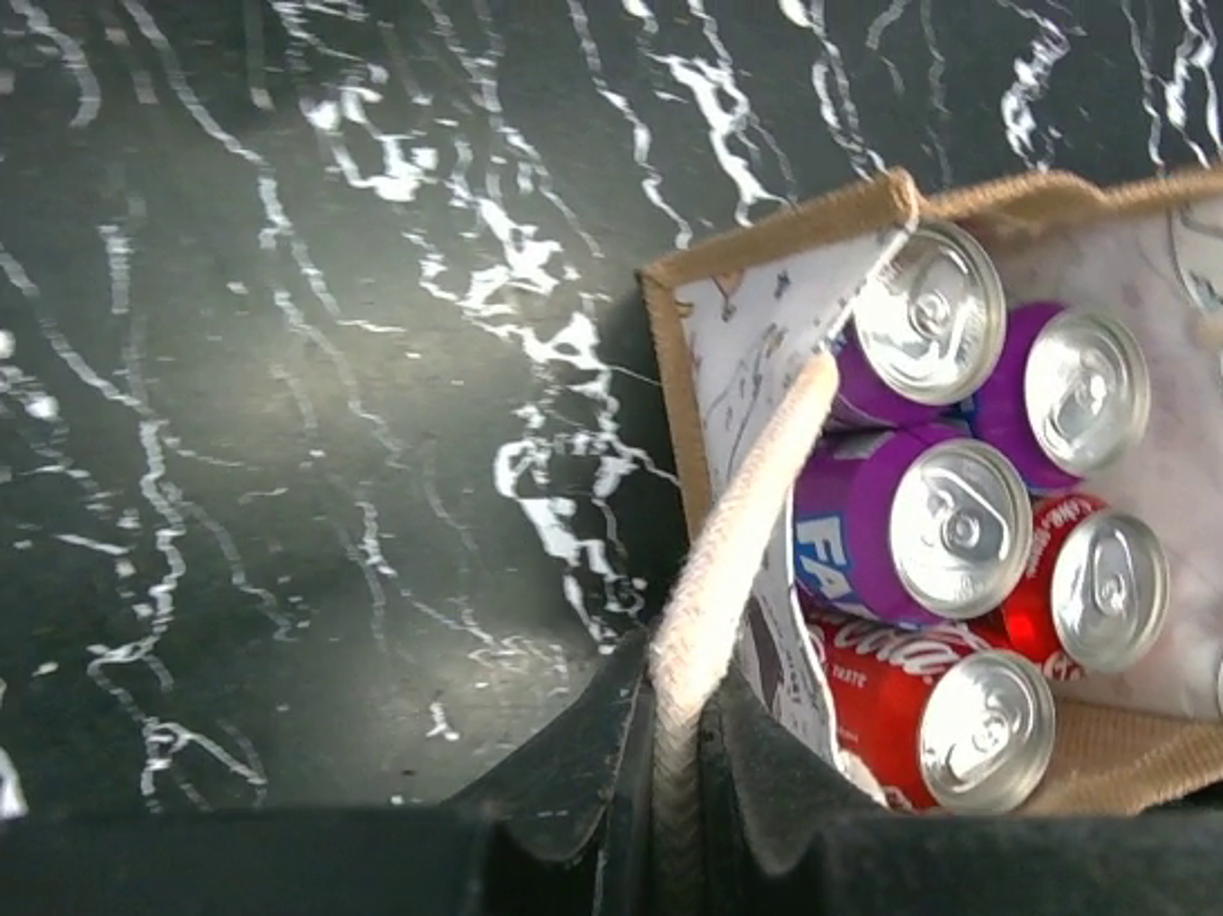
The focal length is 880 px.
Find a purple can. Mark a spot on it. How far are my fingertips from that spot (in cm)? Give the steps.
Where the fingertips would meet: pixel (678, 655), depth ≈ 14.9 cm
Purple can: pixel (912, 527), depth ≈ 25.4 cm
Forward = object depth - fingertip depth = 25.4 - 14.9 = 10.5 cm
Right of the fingertips ≈ 6.6 cm
Down from the fingertips ≈ -2.4 cm
Total distance = √(forward² + right² + down²) = √(10.5² + 6.6² + (-2.4)²) = 12.6 cm
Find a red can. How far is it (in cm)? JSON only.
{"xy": [941, 711], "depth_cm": 26.1}
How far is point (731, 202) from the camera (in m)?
0.353
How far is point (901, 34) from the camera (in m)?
0.379
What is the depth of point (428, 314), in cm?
31.1
